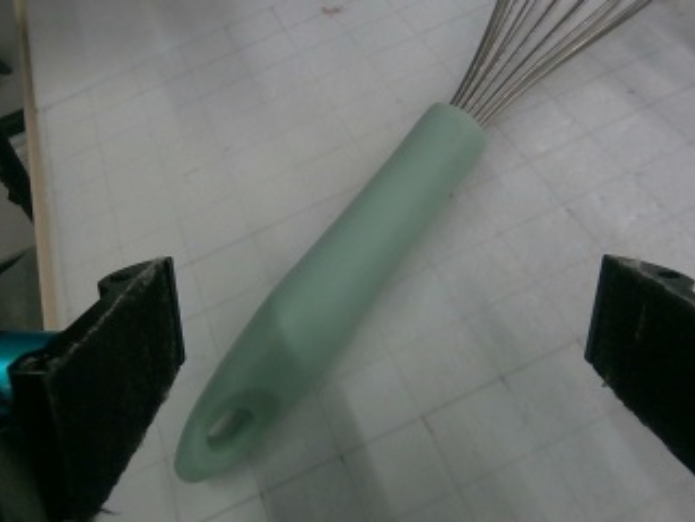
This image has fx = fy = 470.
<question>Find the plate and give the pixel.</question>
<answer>This image doesn't seem to have a plate in it.</answer>
<question>What's the as-the-crow-flies distance from the whisk located at (342,272) to the surface at (411,146)?</question>
<answer>I get 1.7in.</answer>
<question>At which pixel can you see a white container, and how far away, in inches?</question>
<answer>The camera can't see the white container from here.</answer>
